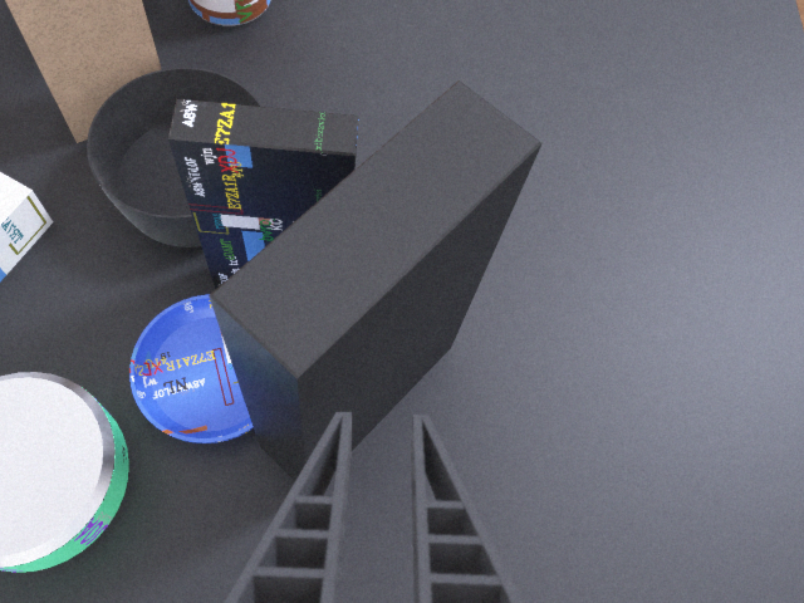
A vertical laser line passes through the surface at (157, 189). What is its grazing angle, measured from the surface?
90 degrees
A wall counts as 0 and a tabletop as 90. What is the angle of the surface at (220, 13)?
0 degrees
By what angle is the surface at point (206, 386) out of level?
0 degrees
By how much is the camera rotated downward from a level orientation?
65 degrees
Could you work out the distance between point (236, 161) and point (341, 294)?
11 centimeters
